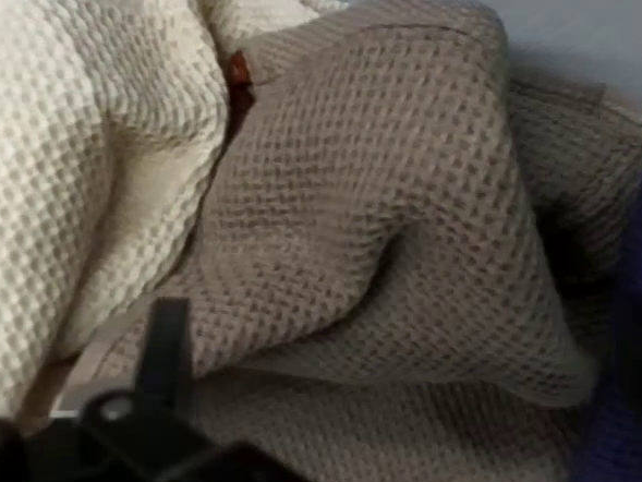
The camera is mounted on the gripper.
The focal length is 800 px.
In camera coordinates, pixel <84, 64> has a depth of 23.0 centimeters.
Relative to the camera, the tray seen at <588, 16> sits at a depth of 27.6 centimeters.
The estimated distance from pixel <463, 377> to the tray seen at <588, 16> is 13.0 centimeters.
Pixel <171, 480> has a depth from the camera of 9.3 centimeters.
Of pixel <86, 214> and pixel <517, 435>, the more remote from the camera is pixel <517, 435>.
